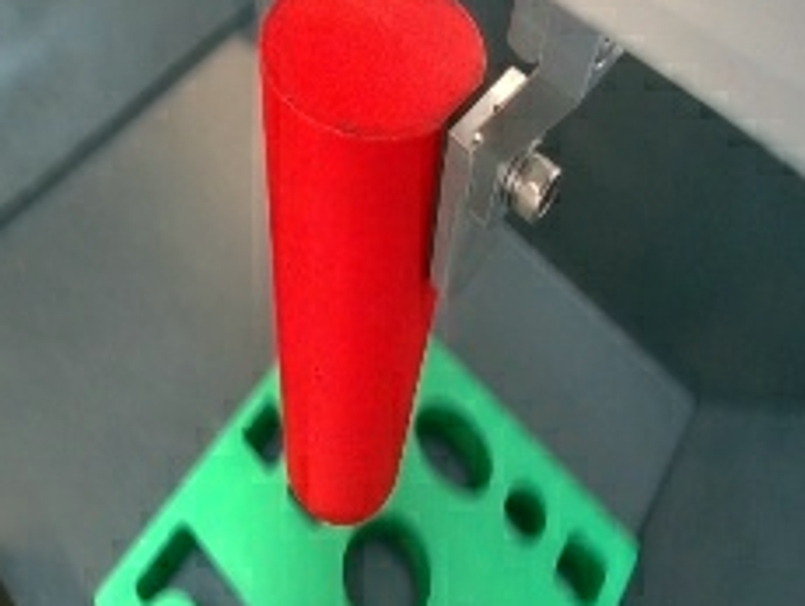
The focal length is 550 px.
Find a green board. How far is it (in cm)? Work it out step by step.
Position in the image: (512, 555)
Opposite edges: (138, 539), (631, 539)
Apparent size = 631 − 138 = 493 px
Real size ≈ 29.8 cm
Depth = focal length × real size / apparent size = 550 × 29.8 / 493 = 33.2 cm
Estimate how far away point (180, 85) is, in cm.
52.3
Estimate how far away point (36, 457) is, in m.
0.38
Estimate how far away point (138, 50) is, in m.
0.51
